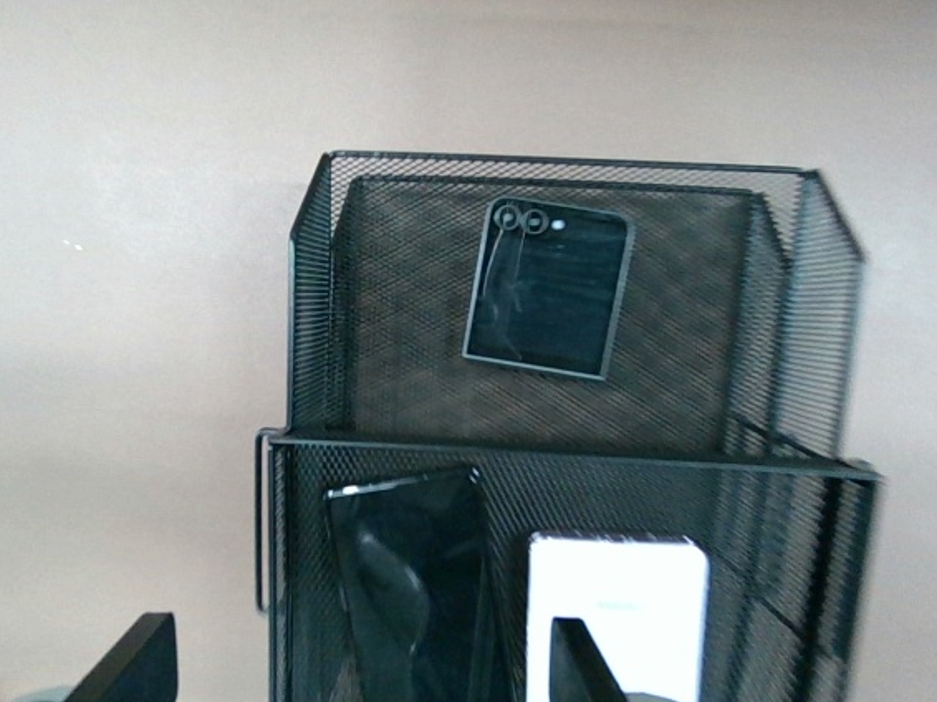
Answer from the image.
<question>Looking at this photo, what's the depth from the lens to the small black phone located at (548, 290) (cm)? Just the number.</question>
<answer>32.0</answer>
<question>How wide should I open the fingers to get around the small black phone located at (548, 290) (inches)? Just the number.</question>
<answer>2.8</answer>
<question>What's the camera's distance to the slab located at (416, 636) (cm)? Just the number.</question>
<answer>29.2</answer>
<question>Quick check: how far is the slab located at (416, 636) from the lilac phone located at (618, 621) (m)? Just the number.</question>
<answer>0.090</answer>
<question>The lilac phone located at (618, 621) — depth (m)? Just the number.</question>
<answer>0.278</answer>
